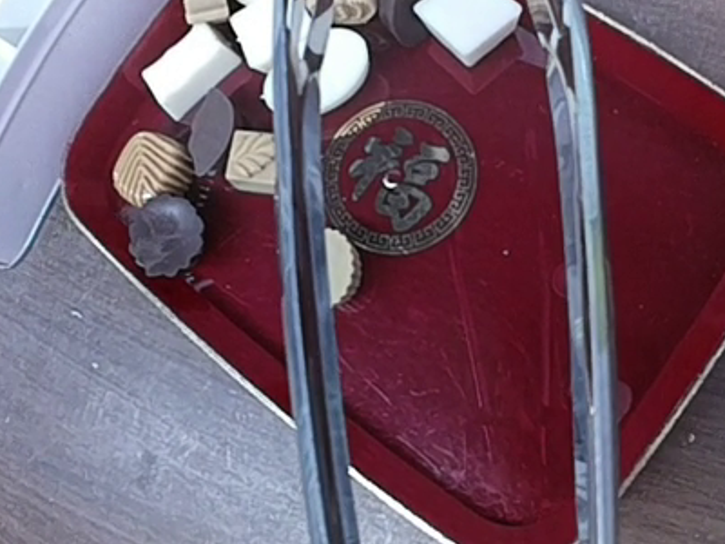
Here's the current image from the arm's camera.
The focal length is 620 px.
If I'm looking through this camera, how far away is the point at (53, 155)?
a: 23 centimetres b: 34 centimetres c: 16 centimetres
a
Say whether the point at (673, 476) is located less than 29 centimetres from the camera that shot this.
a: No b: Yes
b
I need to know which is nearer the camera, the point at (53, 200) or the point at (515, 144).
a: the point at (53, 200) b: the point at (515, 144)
b
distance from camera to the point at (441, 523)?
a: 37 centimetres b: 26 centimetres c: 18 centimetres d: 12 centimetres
c
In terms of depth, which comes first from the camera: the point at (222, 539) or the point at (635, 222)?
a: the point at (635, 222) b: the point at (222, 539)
a
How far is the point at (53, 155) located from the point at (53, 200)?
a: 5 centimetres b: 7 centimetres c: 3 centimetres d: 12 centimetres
c
